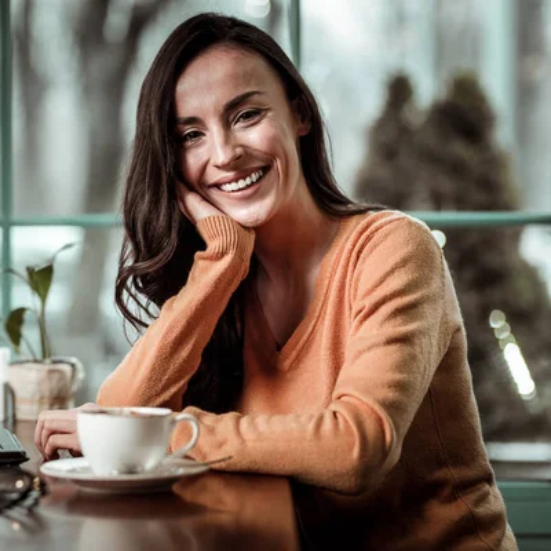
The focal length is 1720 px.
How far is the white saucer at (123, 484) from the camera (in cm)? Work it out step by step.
Edges: (39, 468), (209, 470)
Real size ~ 17.5 cm
Size in pixels = sqrt((209 - 39)**2 + (470 - 468)**2) = 170 px
Depth = focal length * real size / size in pixels = 1720 * 17.5 / 170 = 177.1 cm
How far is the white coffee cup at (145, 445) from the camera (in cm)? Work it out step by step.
Edges: (77, 438), (198, 438)
Real size ~ 12.4 cm
Size in pixels = 198 - 77 = 121 px
Depth = focal length * real size / size in pixels = 1720 * 12.4 / 121 = 176.3 cm
